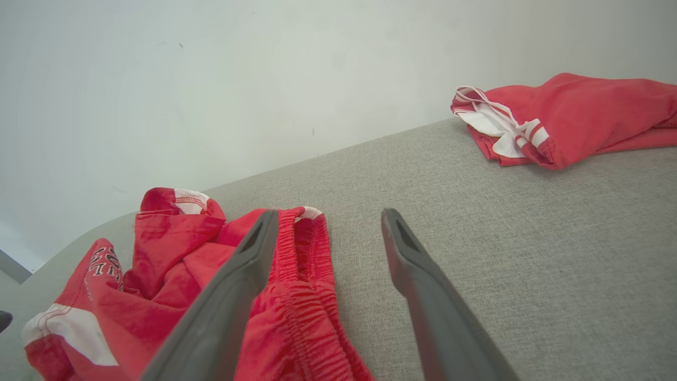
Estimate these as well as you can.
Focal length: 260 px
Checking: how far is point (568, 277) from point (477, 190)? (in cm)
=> About 10.1 centimeters.
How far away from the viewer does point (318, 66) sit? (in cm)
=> About 52.5 centimeters.
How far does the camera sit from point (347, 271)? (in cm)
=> About 20.8 centimeters.
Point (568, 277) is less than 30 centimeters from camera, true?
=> Yes.
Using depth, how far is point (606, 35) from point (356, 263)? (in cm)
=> About 67.6 centimeters.
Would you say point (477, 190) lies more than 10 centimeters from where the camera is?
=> Yes.
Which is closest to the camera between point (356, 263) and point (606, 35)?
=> Point (356, 263).
